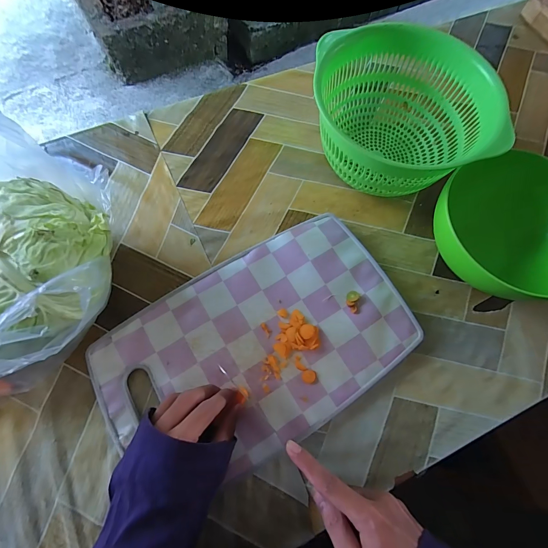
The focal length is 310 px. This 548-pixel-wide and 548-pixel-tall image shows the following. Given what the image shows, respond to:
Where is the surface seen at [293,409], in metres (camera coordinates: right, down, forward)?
(0.022, 0.150, 0.341)

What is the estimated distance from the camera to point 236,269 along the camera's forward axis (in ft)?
1.282

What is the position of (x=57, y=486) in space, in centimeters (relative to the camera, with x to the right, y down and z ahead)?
(-22.3, 21.8, 31.6)

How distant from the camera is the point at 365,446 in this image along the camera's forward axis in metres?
0.344

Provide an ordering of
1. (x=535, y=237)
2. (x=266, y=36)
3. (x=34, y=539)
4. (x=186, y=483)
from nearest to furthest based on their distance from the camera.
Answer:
(x=186, y=483), (x=34, y=539), (x=535, y=237), (x=266, y=36)

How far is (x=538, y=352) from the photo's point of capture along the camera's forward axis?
38.4cm

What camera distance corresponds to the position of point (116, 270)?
0.394 m

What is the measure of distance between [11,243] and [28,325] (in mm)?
79

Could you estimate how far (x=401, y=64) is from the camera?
42.8cm

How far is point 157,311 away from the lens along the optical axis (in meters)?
0.371

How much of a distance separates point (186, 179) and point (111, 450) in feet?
1.140

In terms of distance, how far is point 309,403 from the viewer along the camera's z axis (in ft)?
1.126

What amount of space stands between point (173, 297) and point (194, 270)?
4.3 cm

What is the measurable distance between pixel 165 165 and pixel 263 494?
43.5 cm

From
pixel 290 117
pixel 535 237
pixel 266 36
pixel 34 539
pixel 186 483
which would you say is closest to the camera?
pixel 186 483

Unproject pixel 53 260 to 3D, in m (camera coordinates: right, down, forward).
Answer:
(-0.208, -0.013, 0.291)

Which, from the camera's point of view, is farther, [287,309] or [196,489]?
[287,309]

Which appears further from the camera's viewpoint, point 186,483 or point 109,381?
point 109,381

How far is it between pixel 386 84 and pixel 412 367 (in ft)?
1.311

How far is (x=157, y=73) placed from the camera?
177.1 cm

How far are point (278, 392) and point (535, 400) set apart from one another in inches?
11.94

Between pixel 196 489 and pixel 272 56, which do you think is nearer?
pixel 196 489

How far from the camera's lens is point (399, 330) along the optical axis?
1.211 ft
